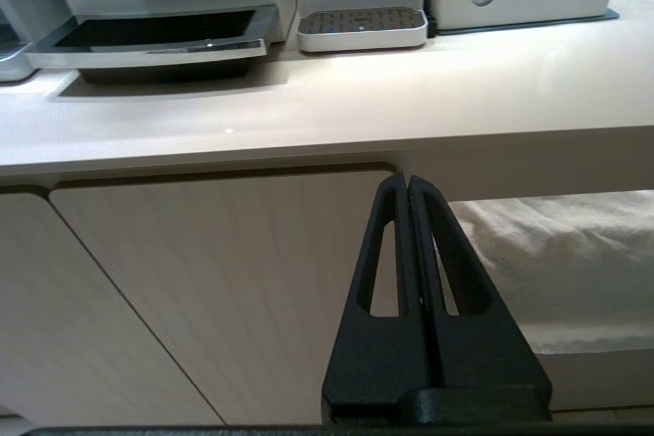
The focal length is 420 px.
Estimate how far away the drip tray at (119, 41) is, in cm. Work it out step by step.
Actual span ≈ 30.1 cm
Endpoints: (33, 46), (271, 33)
Span in the image = √((271 − 33)² + (46 − 33)²) = 238 px
Depth = focal length × actual span ÷ span in the image = 420 × 30.1 ÷ 238 = 53.1 cm
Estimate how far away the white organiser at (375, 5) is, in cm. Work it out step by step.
Actual span ≈ 18.8 cm
Endpoints: (298, 9), (423, 4)
Span in the image = √((423 − 298)² + (9 − 4)²) = 125 px
Depth = focal length × actual span ÷ span in the image = 420 × 18.8 ÷ 125 = 63.2 cm
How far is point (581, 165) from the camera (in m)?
0.481
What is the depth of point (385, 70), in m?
0.560
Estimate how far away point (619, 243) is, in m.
0.759
